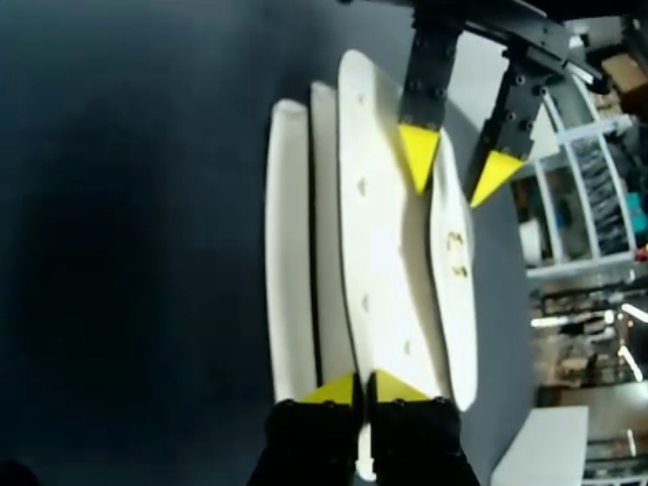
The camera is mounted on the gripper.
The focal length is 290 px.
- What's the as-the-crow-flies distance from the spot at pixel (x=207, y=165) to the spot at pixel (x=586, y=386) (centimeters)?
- 448 centimeters
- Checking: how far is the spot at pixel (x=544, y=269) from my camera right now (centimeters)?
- 175 centimeters
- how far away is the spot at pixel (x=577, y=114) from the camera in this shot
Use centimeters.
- 187 centimeters
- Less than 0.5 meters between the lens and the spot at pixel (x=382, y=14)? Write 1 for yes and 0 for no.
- 1
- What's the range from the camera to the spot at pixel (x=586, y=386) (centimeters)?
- 228 centimeters
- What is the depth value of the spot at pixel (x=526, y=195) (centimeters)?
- 243 centimeters
